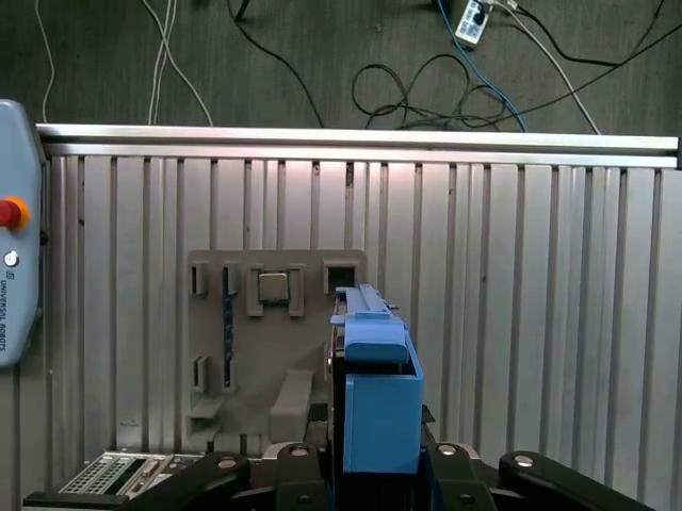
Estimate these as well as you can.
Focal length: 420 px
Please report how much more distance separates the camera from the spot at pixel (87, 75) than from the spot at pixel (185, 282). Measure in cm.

83.2 cm

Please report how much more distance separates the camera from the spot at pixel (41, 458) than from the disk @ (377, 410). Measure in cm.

40.0 cm

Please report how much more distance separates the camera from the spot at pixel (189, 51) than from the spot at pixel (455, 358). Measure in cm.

82.4 cm

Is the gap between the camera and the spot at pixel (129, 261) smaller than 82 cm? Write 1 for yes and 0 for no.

1

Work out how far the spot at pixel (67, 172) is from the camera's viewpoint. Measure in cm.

50.0 cm

